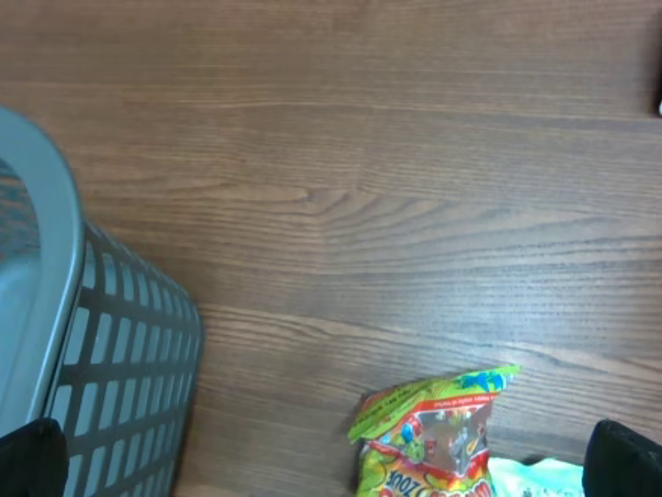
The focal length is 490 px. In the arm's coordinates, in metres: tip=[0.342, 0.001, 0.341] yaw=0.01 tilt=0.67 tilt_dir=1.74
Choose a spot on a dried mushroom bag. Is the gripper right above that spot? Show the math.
Dried mushroom bag: pixel (426, 479)
Going straight down, the gripper lands at: (365, 391)
Gap right in the image ≈ 0.047 m
Gap up in the image ≈ -0.066 m
Image right, in the arm's axes = (cos(yaw), sin(yaw)) = (cos(0.01), sin(0.01)) = (1.000, 0.010)
Image up, in the arm's axes = (-sin(yaw), cos(yaw)) = (-0.010, 1.000)
Move = gap right * image right + gap up * image up = 0.047 * (1.000, 0.010) + (-0.066) * (-0.010, 1.000) = (0.048, -0.066) m
New position = tip + move = (0.342, 0.001) + (0.048, -0.066) = (0.390, -0.065) m
Length of the move = sqrt(0.048^2 + (-0.066)^2) = 0.082 m
Lined up (within 0.02 m)? 0.082 >= 0.02, so no
